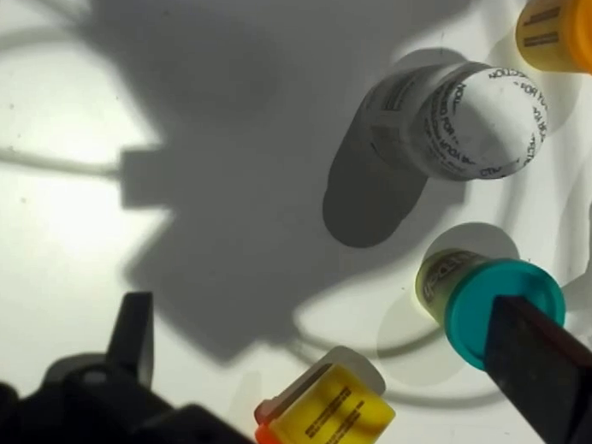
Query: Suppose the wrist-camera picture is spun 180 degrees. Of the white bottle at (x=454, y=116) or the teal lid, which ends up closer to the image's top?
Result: The teal lid.
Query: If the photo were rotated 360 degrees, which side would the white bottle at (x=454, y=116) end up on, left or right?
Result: Right.
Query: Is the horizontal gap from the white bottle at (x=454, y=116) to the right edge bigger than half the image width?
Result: No.
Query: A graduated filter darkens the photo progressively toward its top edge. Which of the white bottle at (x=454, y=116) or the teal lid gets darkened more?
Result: The white bottle.
